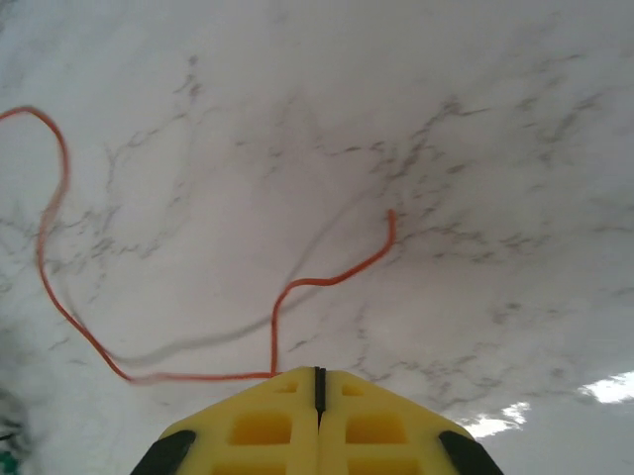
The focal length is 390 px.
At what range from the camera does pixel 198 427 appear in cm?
6.5

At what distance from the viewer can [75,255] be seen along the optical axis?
0.174 m

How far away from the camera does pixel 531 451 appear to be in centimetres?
11.5

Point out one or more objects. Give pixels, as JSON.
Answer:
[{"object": "red strand", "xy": [332, 278]}]

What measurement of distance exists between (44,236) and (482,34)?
7.68 inches

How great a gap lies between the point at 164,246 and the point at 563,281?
13.7 cm

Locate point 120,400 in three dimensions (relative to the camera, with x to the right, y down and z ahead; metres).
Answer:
(-0.088, 0.072, 0.174)

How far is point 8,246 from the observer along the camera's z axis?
19.0 cm

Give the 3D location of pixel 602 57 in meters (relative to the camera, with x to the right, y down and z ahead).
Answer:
(0.072, -0.046, 0.098)

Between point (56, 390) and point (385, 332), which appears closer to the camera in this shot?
point (385, 332)

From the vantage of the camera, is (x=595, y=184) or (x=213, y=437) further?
(x=595, y=184)

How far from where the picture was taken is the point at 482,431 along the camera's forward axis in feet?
0.390

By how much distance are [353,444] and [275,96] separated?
10.9cm

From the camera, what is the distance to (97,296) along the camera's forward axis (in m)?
0.172

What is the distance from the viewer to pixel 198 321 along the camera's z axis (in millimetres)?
153

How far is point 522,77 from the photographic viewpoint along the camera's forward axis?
105mm

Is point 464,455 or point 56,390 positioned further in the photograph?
point 56,390

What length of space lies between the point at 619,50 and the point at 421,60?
4.8cm
